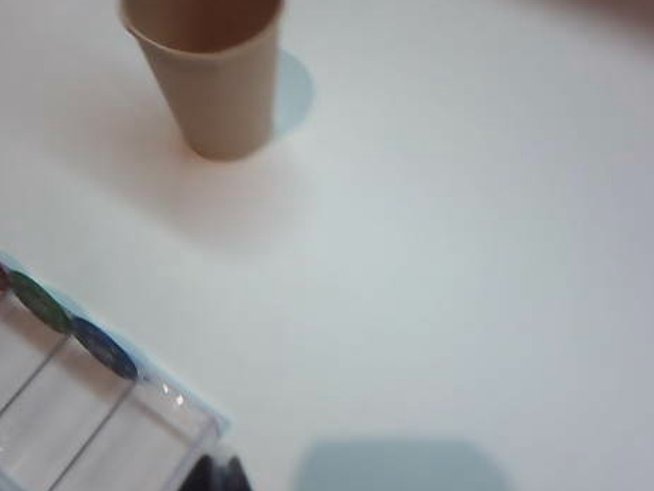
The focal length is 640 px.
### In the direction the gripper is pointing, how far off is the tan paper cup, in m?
~0.280 m

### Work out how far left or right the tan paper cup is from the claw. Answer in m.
left by 0.038 m

